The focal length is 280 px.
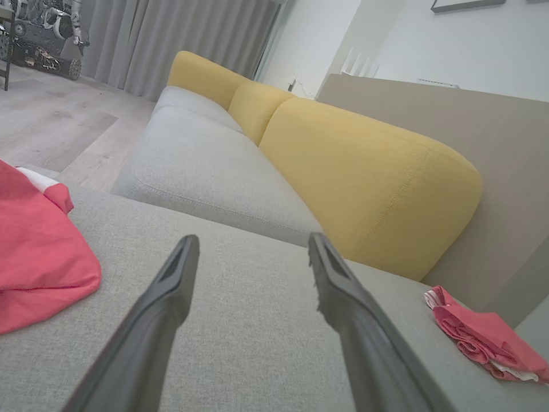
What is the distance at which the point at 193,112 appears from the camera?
155.3cm

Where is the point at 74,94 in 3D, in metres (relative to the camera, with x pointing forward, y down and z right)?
(2.143, -0.909, -1.619)

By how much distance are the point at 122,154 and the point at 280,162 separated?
89.2cm

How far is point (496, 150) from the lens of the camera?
2.746 ft

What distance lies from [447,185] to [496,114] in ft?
1.142

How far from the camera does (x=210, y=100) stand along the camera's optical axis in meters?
2.564

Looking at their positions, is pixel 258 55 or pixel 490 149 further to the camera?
pixel 258 55

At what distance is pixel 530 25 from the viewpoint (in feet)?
3.696

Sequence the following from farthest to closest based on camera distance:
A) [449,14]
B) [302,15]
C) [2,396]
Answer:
[302,15], [449,14], [2,396]

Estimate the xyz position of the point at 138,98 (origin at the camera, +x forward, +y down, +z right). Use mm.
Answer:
(3115, -1231, -1552)

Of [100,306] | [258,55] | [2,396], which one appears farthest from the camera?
[258,55]

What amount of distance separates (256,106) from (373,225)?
1.433 meters

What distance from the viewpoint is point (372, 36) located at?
1847 millimetres

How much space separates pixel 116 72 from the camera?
309.2cm

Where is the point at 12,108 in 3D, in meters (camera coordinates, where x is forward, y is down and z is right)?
(1.401, -0.544, -1.438)

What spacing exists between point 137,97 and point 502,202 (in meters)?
3.467

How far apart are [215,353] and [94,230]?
0.204 m

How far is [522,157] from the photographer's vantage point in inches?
30.30

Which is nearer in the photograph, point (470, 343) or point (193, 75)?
point (470, 343)

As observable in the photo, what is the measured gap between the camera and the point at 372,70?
6.312 feet

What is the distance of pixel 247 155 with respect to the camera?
1.077 m

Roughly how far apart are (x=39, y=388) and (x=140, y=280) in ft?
0.397
